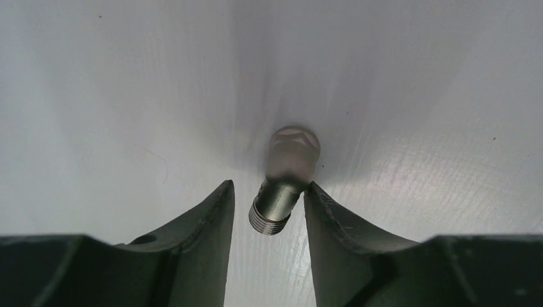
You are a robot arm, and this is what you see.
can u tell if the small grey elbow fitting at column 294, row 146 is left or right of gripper right
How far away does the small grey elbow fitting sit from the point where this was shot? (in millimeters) 126
